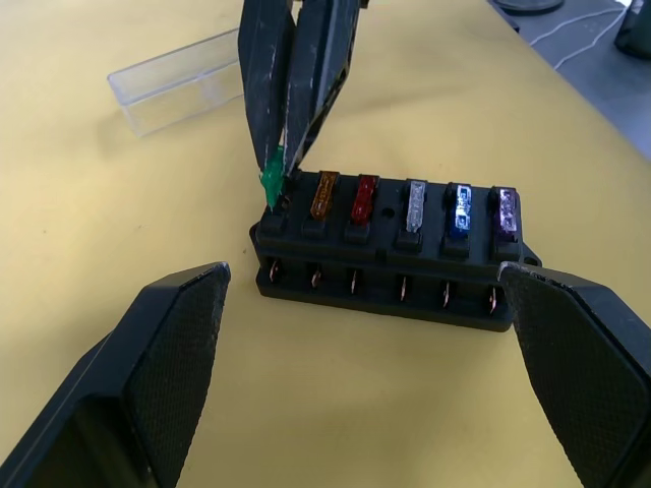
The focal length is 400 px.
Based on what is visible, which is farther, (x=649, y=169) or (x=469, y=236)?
(x=649, y=169)

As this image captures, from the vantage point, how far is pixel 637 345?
6.1 cm

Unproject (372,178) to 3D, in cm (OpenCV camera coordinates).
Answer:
(1.8, -2.4, 14.7)

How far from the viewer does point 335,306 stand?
0.509 ft

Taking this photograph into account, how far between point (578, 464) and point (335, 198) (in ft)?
0.34

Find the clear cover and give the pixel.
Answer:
(183, 81)

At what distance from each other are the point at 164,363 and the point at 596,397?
0.07 metres

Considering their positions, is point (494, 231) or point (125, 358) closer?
point (125, 358)

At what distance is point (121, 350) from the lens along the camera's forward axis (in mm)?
62

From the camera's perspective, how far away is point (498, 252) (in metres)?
0.13

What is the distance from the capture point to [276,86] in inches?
4.88

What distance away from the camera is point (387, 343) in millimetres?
149

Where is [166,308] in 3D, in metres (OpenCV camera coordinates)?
(-0.028, 0.011, 0.070)

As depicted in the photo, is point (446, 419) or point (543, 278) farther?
point (446, 419)

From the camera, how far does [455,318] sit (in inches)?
5.56

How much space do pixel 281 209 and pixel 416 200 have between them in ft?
0.16

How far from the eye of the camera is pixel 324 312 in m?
0.16

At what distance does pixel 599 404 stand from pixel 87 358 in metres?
0.08
